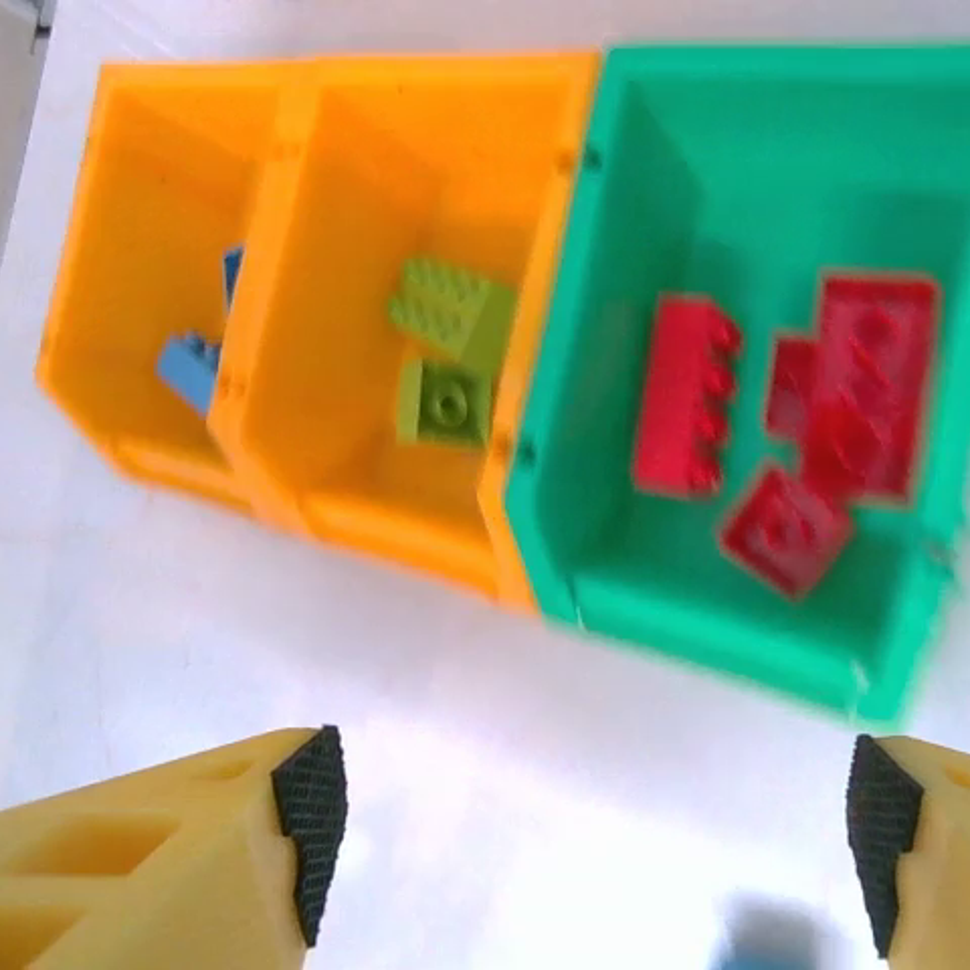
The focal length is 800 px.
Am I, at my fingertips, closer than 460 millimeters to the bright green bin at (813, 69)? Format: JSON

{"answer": true}

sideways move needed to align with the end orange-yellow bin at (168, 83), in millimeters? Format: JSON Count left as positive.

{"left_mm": 173}

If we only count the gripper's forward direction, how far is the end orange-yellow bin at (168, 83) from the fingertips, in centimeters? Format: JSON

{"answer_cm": 28.6}

